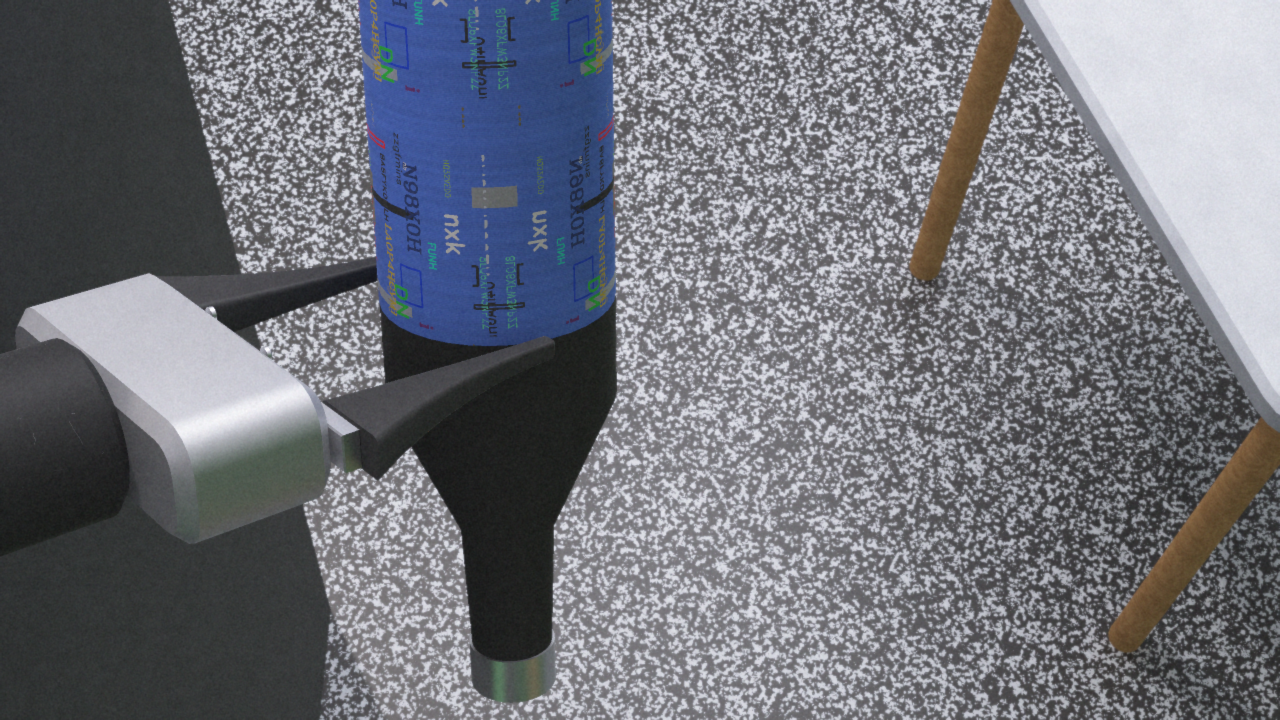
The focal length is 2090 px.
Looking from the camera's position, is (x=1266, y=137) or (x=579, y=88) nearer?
(x=579, y=88)

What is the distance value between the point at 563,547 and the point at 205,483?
121.2cm

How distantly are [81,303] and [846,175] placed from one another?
137.3cm

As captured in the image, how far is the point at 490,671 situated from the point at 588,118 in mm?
210

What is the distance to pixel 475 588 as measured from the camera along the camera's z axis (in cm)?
71.4

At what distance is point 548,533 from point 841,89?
52.57 inches

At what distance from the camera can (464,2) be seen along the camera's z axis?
0.59 metres

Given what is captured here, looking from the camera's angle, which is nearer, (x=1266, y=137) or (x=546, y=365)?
(x=546, y=365)

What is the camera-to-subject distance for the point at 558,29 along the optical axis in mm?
604

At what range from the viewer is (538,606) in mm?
717

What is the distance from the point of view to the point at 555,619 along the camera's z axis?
1737 mm

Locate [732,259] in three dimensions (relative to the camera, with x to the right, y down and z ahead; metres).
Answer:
(0.084, -0.091, 1.898)

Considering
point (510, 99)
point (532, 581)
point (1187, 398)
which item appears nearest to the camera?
point (510, 99)

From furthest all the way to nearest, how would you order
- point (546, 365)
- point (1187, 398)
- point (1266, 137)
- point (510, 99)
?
point (1187, 398), point (1266, 137), point (546, 365), point (510, 99)

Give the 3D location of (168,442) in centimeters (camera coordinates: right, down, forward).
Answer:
(-12.6, 2.2, 55.9)

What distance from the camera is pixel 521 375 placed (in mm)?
647

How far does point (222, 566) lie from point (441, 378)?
24.72 inches

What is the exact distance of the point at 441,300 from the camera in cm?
63.8

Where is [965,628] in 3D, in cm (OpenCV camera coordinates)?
(27.2, 22.4, 174.8)

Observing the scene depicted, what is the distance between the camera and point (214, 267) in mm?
1137

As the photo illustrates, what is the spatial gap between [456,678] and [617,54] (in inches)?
24.91

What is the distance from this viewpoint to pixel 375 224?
2.140 ft

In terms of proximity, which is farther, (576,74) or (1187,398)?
(1187,398)
